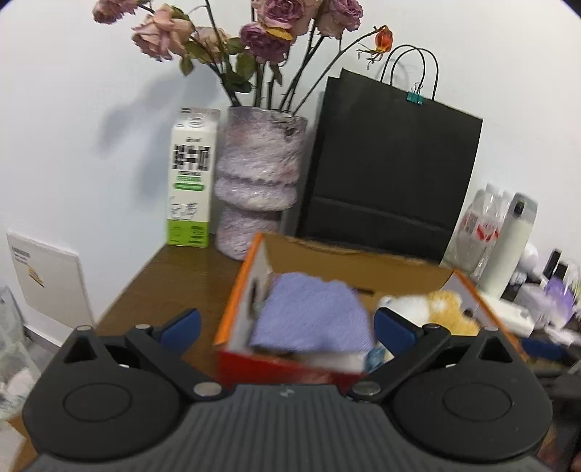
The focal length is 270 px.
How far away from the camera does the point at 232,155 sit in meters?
0.370

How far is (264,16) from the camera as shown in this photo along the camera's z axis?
0.696ft

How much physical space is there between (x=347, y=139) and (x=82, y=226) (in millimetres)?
656

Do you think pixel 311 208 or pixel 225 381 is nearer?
pixel 225 381

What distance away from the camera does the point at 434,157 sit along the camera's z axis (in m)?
0.367

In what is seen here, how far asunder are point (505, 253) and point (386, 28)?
1.436ft

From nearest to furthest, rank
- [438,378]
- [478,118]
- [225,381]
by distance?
1. [438,378]
2. [225,381]
3. [478,118]

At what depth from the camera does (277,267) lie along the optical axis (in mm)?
406

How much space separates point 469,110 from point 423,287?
380 mm

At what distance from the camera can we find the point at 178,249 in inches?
17.27

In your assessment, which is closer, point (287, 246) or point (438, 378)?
point (438, 378)

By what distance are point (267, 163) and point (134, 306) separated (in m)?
0.259

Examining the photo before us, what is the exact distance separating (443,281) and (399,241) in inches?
4.12

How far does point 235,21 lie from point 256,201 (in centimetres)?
35.5

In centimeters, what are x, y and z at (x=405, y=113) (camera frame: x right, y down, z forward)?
(18.1, -19.9, 35.4)

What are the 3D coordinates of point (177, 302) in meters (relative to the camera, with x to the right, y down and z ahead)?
(-0.140, 0.076, 0.319)

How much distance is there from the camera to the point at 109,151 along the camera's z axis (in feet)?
1.574

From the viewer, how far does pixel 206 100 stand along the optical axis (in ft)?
1.448

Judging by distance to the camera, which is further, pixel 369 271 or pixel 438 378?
pixel 369 271

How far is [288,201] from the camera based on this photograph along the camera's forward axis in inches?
16.14

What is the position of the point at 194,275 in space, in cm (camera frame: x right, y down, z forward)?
(-13.7, 4.7, 38.0)

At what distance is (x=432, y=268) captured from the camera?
1.285 feet

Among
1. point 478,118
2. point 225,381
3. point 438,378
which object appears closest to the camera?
point 438,378
